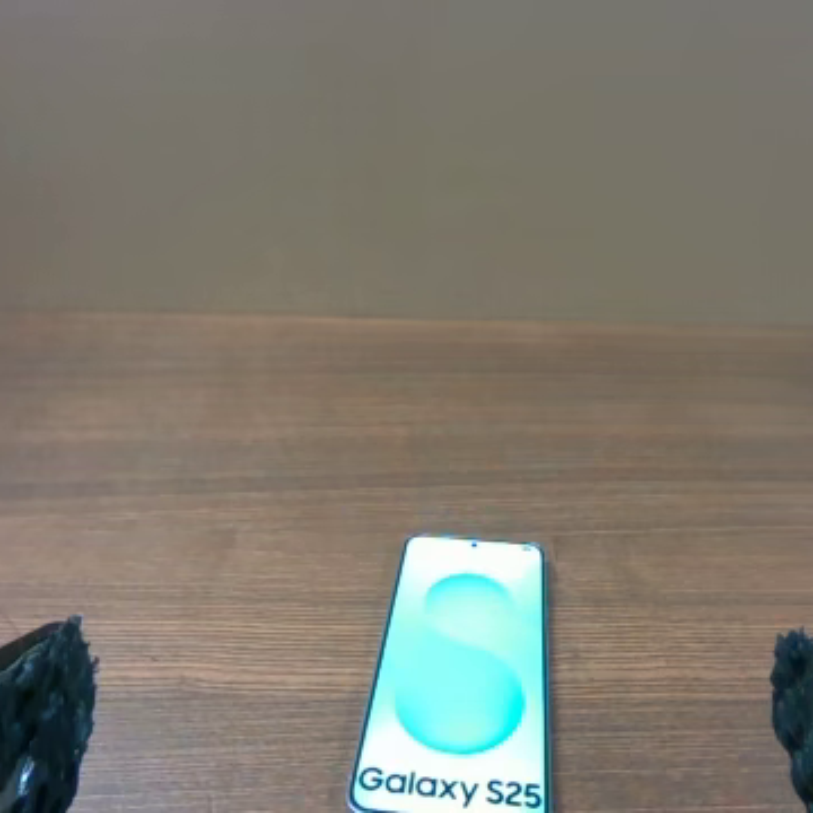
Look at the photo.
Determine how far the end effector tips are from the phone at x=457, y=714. 0.194 m.
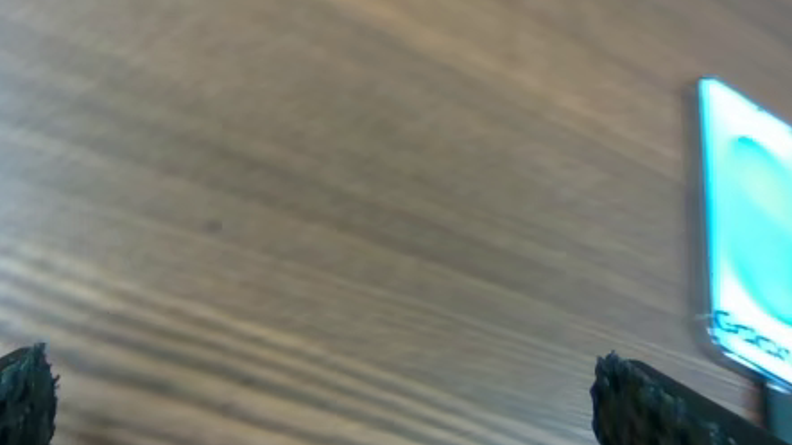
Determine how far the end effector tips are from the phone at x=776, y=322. 0.211 m.
